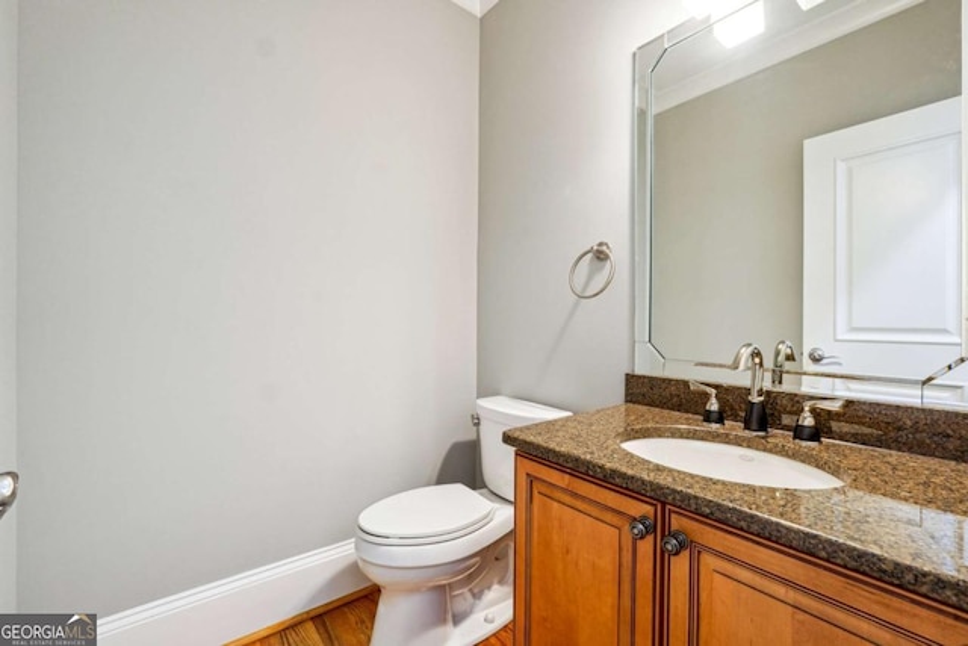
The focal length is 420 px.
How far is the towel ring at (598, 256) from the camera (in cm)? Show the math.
Endpoints: (595, 243), (594, 298)
Real size ≈ 19.2 cm
Size in the image = √((595 - 594)² + (298 - 243)²) = 55 px
Depth = focal length · real size / size in the image = 420 · 19.2 / 55 = 146.6 cm
